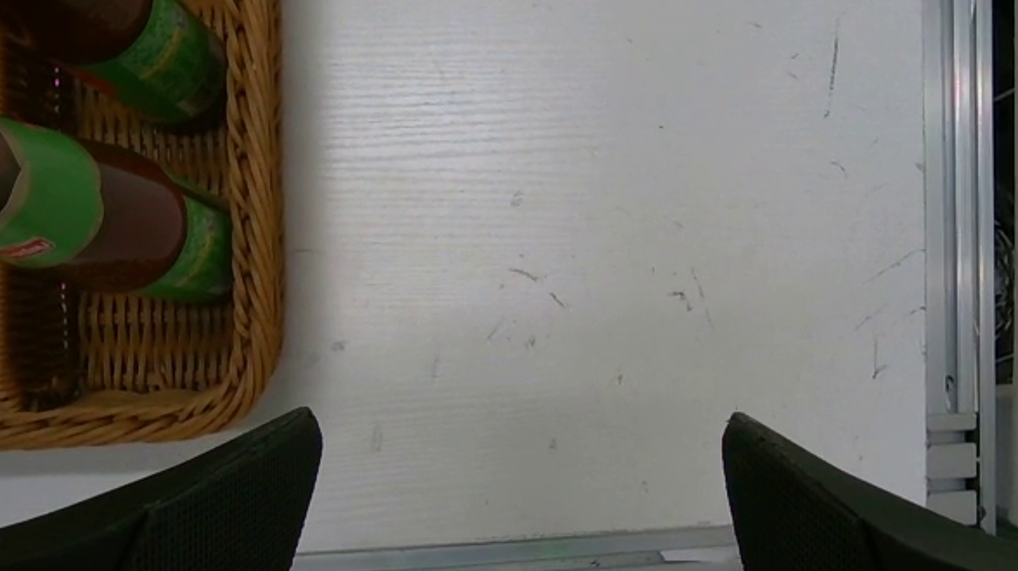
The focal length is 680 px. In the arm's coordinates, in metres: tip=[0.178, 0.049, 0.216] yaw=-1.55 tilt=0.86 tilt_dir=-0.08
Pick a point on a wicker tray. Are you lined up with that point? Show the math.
Wicker tray: at (90, 369)
Where the gripper would land if lowered vertically: (491, 372)
Error right in the picture ≈ -0.194 m
Error up in the picture ≈ 0.003 m
Picture right, in the arm's axes = (cos(yaw), sin(yaw)) = (cos(-1.55), sin(-1.55)) = (0.021, -1.000)
Picture up, in the arm's axes = (-sin(yaw), cos(yaw)) = (1.000, 0.021)
Move = error right × picture right + error up × picture up = -0.194 × (0.021, -1.000) + 0.003 × (1.000, 0.021) = (-0.001, 0.194) m
Target = tip + move = (0.178, 0.049) + (-0.001, 0.194) = (0.177, 0.243) m
Distance to move = √((-0.001)² + 0.194²) = 0.194 m
Lined up (within 0.02 m)? 0.194 ≥ 0.02, so no
